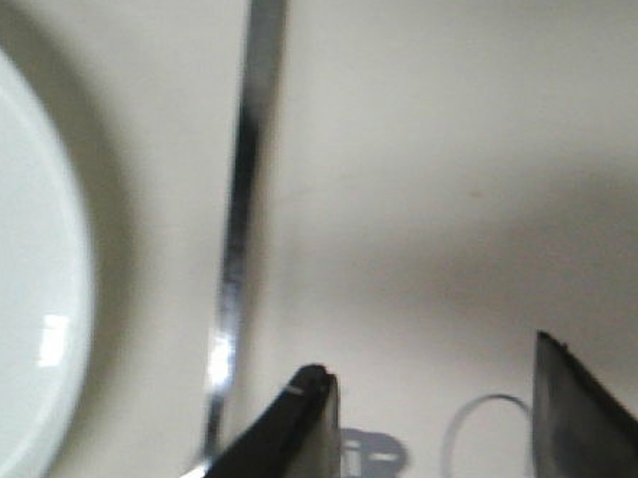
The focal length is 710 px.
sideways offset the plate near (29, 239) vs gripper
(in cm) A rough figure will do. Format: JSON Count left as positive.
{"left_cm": 11}
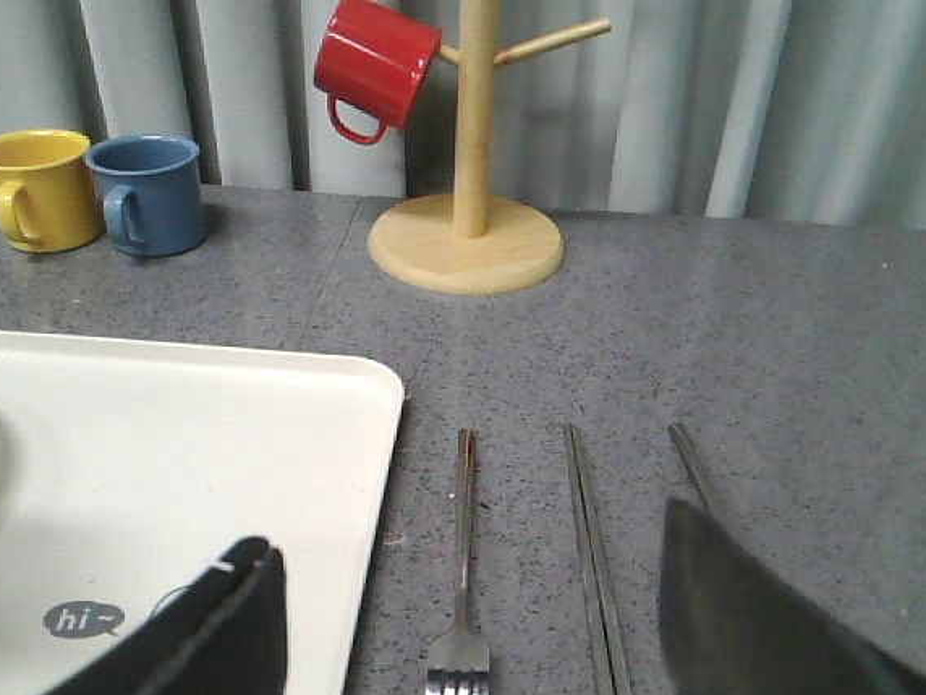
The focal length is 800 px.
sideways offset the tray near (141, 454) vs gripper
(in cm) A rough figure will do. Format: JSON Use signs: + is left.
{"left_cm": 17}
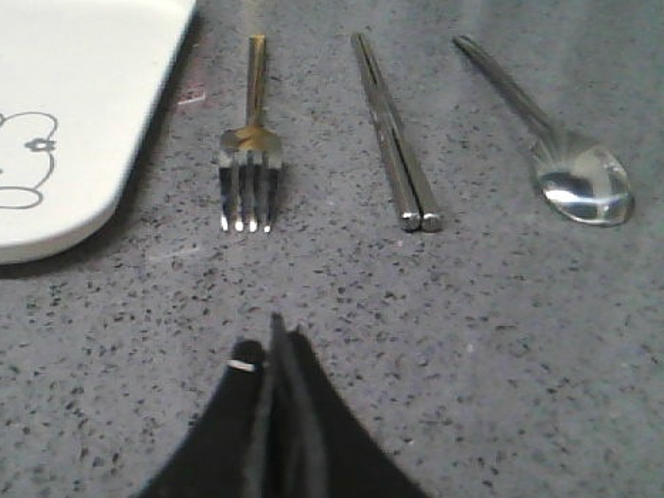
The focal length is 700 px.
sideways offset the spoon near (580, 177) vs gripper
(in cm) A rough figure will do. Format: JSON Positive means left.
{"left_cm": -12}
